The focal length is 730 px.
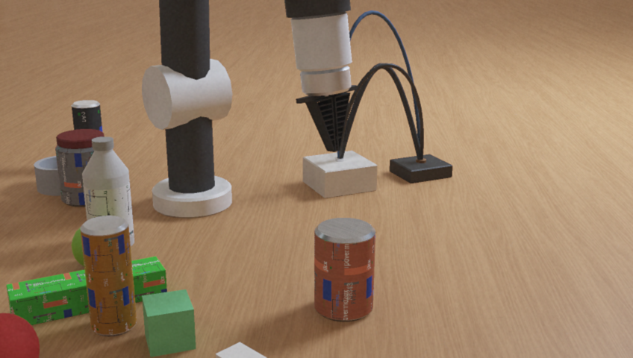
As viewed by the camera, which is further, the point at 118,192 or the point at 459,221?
the point at 459,221

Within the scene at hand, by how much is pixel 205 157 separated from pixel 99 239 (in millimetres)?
418

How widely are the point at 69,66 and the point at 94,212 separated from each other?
64.29 inches

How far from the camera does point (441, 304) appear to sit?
927 mm

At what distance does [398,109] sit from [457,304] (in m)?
1.08

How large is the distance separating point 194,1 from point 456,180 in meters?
0.60

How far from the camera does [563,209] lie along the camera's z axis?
1249mm

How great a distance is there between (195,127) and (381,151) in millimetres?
514

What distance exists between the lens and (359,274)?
864 millimetres

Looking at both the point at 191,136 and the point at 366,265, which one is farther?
the point at 191,136

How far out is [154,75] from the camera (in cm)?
115.5

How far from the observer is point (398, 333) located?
85.9 centimetres

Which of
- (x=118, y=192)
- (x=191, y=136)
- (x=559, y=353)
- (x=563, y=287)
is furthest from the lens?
(x=191, y=136)

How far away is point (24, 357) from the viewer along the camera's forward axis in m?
0.73

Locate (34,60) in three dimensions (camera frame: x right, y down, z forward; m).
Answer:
(-1.030, -0.435, 2.661)

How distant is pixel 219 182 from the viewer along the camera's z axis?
1.27 metres

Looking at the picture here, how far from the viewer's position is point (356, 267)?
2.818 ft

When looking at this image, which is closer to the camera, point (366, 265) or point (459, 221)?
point (366, 265)

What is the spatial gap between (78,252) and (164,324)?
25.0cm

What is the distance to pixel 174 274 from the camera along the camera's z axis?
1.00 metres

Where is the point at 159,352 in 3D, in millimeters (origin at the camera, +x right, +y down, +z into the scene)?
(-175, 193, 811)

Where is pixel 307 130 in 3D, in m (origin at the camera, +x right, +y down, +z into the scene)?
(-0.020, -0.115, 1.732)

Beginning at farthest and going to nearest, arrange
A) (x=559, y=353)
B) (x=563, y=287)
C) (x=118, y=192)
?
(x=118, y=192)
(x=563, y=287)
(x=559, y=353)
